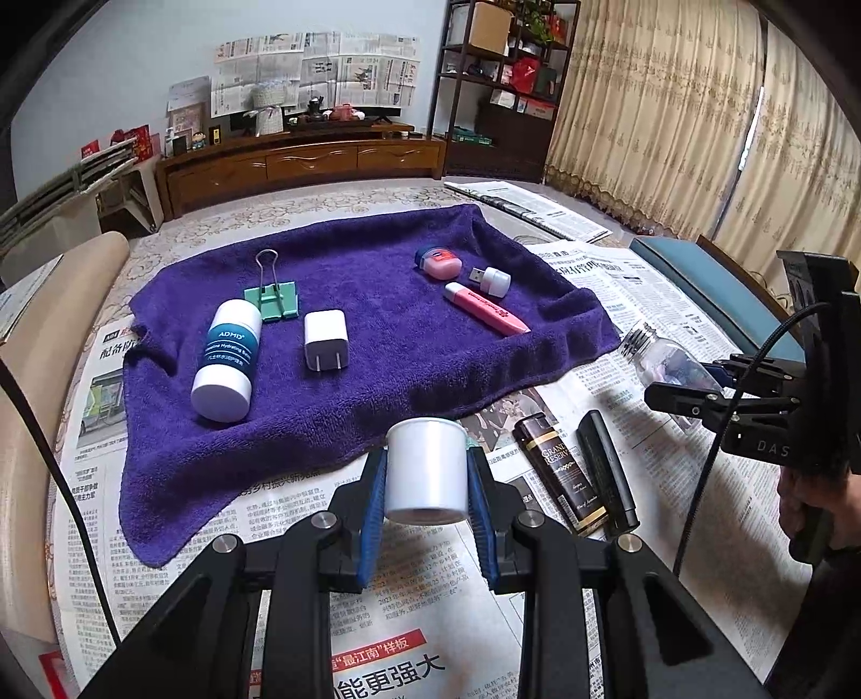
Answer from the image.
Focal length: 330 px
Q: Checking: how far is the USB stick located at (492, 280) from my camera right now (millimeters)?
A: 270 mm
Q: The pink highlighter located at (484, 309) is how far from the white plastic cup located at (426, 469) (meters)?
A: 0.177 m
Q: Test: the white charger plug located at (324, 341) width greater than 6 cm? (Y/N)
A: N
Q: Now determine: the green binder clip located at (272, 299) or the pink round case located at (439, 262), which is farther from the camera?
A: the pink round case
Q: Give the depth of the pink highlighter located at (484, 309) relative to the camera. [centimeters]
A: 24.9 cm
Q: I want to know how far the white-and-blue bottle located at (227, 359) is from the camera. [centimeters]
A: 15.8 cm
